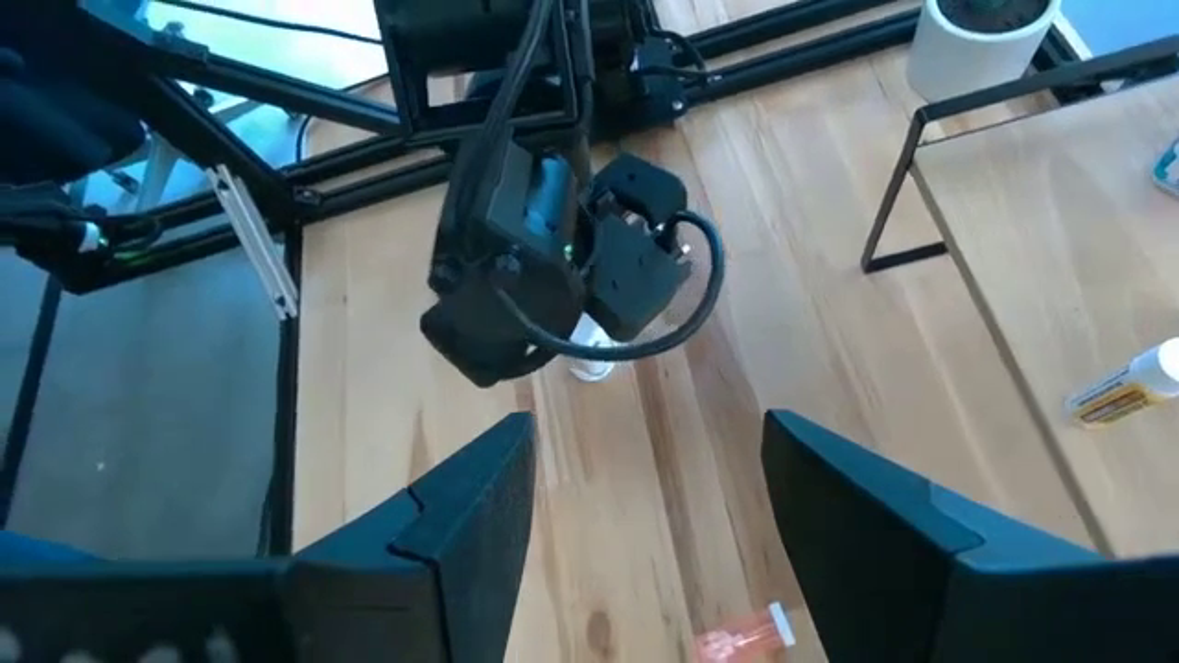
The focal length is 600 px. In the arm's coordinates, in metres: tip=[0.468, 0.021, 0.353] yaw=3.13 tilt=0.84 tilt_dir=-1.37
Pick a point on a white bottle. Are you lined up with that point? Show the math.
White bottle: pixel (1139, 385)
Where the gripper would land if it went straight down: (734, 575)
Offset right in the image ≈ 0.168 m
Offset up in the image ≈ 0.052 m
Image right, in the arm's axes = (cos(yaw), sin(yaw)) = (cos(3.13), sin(3.13)) = (-1.000, 0.012)
Image up, in the arm's axes = (-sin(yaw), cos(yaw)) = (-0.012, -1.000)
Move = offset right × image right + offset up × image up = 0.168 × (-1.000, 0.012) + 0.052 × (-0.012, -1.000) = (-0.169, -0.050) m
Goal = tip + move = (0.468, 0.021) + (-0.169, -0.050) = (0.299, -0.029) m
Length of the move = √((-0.169)² + (-0.050)²) = 0.176 m
Lined up (within 0.02 m)? 0.176 ≥ 0.02, so no
